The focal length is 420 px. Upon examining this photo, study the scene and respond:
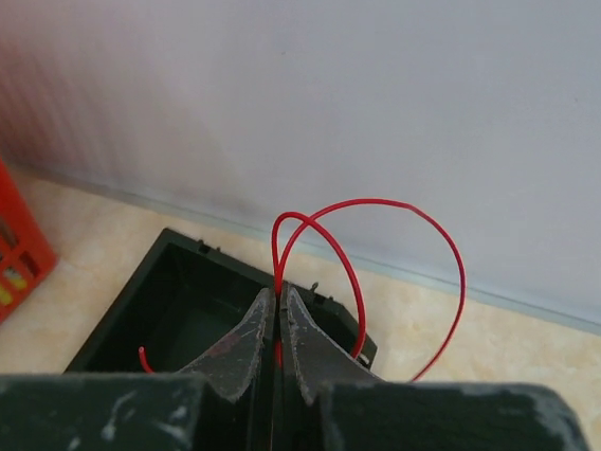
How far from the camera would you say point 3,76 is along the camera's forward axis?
32.5 cm

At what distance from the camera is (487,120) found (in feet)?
0.799

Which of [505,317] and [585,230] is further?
[505,317]

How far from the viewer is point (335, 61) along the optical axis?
23.8cm

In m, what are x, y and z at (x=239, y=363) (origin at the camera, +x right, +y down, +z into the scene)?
(-0.012, 0.027, 0.081)

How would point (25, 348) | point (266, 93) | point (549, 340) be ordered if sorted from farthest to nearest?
point (549, 340), point (25, 348), point (266, 93)

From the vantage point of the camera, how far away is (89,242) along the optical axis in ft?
1.215

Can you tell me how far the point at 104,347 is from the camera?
0.840 ft

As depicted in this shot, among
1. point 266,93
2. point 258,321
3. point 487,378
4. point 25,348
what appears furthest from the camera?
point 487,378

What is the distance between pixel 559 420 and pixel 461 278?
1.215 ft

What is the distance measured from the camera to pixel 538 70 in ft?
0.696

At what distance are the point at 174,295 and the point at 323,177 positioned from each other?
15.3cm

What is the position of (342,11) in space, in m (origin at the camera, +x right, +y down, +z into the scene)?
(0.021, -0.108, 0.213)

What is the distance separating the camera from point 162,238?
0.961ft

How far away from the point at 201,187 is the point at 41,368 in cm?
19.7

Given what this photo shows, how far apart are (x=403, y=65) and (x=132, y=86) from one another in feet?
0.621

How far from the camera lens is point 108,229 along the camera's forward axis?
37.9 centimetres

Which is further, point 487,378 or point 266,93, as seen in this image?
point 487,378

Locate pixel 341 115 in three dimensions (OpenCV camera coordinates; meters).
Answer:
(0.026, -0.070, 0.269)

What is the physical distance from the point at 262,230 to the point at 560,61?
0.269 metres

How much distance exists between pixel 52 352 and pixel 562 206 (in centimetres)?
39.4

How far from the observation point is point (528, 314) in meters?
0.381
